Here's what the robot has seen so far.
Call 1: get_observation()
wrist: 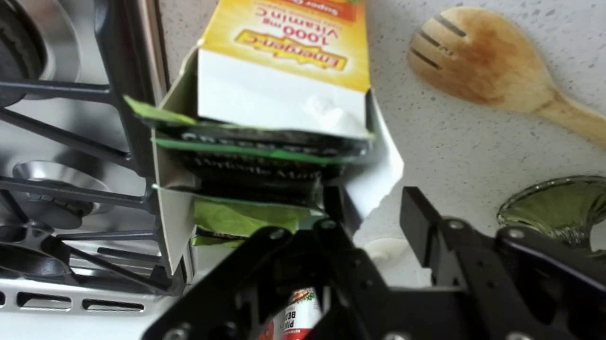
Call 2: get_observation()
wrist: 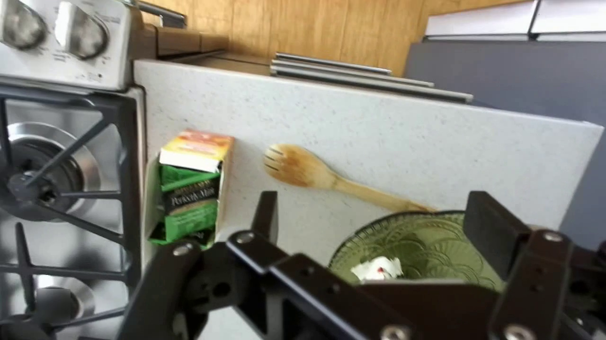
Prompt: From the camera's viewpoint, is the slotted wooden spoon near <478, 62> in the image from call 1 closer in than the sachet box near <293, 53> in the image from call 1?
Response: nope

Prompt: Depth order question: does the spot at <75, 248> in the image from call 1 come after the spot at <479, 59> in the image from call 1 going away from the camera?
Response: yep

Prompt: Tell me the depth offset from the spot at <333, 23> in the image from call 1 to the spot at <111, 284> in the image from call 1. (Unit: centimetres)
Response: Measured from the camera, the spot at <111, 284> in the image from call 1 sits behind the spot at <333, 23> in the image from call 1 by 34.8 centimetres.

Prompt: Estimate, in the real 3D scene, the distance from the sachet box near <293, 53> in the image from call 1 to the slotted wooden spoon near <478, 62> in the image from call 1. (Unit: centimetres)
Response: The segment joining the sachet box near <293, 53> in the image from call 1 and the slotted wooden spoon near <478, 62> in the image from call 1 has a length of 14.7 centimetres.

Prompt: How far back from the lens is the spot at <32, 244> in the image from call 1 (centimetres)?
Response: The distance between the lens and the spot at <32, 244> in the image from call 1 is 34.6 centimetres.

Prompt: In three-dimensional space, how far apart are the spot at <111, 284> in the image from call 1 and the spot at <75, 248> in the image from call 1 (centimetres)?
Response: The distance from the spot at <111, 284> in the image from call 1 to the spot at <75, 248> in the image from call 1 is 11.6 centimetres.

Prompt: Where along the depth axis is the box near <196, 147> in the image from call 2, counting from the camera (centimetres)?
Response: The camera sees the box near <196, 147> in the image from call 2 at a depth of 41.3 centimetres.

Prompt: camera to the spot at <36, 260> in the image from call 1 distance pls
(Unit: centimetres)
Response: The spot at <36, 260> in the image from call 1 lies at roughly 40.7 centimetres from the camera.

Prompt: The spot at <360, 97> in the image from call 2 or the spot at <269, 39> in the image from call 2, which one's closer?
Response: Looking at the spot at <269, 39> in the image from call 2 and the spot at <360, 97> in the image from call 2, the camera sits closer to the spot at <360, 97> in the image from call 2.

